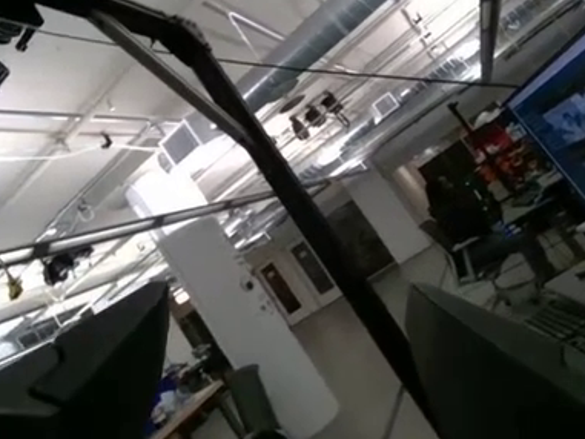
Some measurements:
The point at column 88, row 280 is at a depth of 570.8 centimeters.
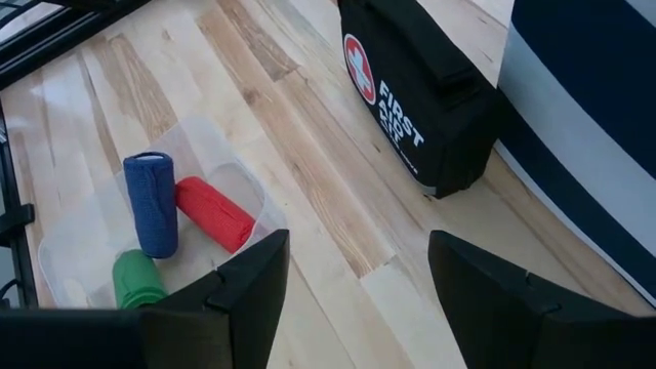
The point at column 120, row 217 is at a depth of 39.3 centimeters.
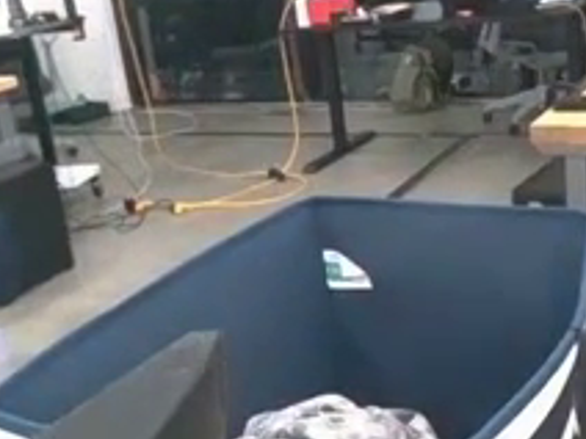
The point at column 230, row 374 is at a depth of 72.5 centimeters.
